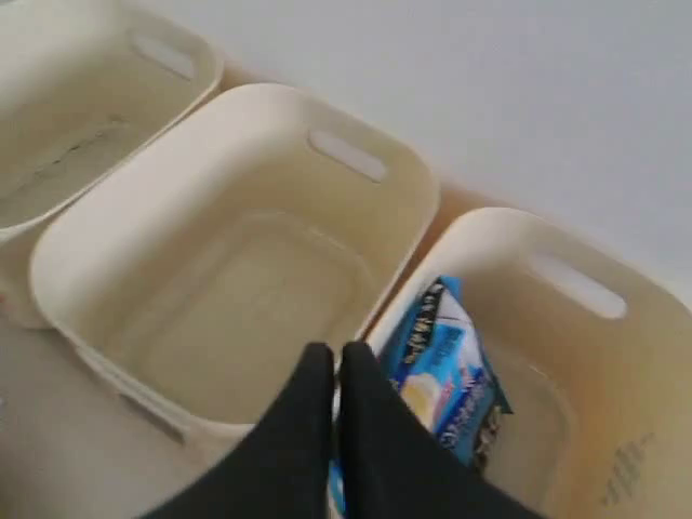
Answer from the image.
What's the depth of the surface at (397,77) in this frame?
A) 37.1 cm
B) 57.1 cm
A) 37.1 cm

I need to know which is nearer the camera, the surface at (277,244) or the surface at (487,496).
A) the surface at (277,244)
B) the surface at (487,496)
B) the surface at (487,496)

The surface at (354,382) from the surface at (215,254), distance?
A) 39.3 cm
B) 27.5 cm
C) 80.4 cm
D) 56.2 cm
A) 39.3 cm

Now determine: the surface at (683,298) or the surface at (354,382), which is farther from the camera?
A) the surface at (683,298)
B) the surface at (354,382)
A) the surface at (683,298)

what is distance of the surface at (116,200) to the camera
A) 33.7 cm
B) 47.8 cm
A) 33.7 cm

